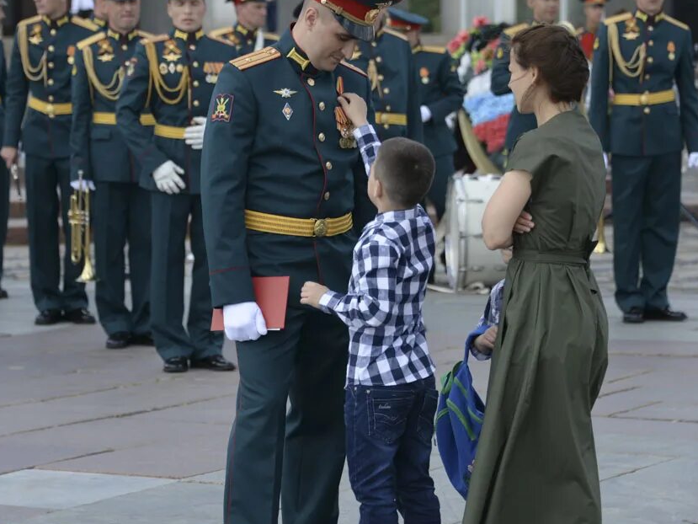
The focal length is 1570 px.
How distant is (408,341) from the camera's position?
4638mm

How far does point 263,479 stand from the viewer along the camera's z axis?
15.1ft

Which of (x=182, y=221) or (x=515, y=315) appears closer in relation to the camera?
(x=515, y=315)

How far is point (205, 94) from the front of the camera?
8.71 m

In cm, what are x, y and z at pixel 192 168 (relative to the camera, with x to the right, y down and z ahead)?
(-86, -51, 866)

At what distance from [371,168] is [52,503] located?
195 cm

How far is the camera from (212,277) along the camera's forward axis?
4.71m

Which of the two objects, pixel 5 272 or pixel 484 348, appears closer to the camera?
pixel 484 348

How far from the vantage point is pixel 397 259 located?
15.0 ft

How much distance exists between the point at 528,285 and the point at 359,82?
1079 millimetres

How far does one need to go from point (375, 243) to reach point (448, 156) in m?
7.59

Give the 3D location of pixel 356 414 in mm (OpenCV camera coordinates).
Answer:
(22, 446, 4601)

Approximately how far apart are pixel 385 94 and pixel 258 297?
595 centimetres

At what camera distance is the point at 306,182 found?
4808mm

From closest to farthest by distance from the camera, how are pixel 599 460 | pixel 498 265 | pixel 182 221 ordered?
pixel 599 460 < pixel 182 221 < pixel 498 265

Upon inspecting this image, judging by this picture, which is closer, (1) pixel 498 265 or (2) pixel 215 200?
(2) pixel 215 200

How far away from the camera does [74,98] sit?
990 centimetres

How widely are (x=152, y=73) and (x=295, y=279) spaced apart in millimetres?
4150

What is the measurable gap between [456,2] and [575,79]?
29.9 meters

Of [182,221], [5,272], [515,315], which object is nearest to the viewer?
[515,315]

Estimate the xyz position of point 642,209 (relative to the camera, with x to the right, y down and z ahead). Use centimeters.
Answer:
(189, -34, 1023)

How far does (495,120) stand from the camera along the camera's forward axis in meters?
13.9

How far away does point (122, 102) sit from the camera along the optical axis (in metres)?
8.68
